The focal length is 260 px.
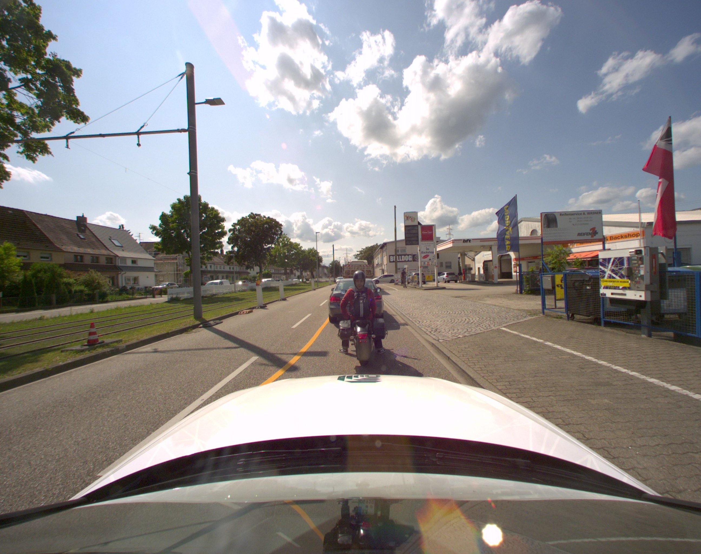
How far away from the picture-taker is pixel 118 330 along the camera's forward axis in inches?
361

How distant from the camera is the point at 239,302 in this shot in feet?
59.5

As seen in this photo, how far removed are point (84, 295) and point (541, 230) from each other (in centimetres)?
3366

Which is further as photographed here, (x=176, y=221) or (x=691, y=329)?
(x=176, y=221)

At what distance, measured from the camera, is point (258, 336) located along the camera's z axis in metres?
7.03

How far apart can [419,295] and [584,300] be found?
10.9 meters

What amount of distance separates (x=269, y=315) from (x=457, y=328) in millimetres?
7639

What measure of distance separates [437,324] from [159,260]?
2201 inches

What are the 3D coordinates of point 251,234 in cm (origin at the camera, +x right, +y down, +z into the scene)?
(-1652, -642, 4166)

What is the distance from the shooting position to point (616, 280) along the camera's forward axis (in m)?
5.55

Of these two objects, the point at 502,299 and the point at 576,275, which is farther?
the point at 502,299

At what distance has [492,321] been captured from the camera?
299 inches

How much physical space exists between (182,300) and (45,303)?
39.2ft

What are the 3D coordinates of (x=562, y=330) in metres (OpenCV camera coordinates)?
(4.80, 1.24, 6.06)

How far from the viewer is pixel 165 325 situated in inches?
362

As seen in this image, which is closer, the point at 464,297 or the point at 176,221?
the point at 464,297

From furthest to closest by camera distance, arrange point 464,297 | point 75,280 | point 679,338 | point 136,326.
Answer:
point 75,280 → point 464,297 → point 136,326 → point 679,338

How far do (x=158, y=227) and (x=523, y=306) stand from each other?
2783 centimetres

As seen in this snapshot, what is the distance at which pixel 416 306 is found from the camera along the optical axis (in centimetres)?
1221

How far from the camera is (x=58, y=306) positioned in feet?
67.0

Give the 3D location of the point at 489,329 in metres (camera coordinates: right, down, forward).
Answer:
(3.42, 1.36, 6.67)

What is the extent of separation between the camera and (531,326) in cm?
675

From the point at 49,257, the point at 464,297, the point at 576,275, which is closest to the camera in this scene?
the point at 576,275
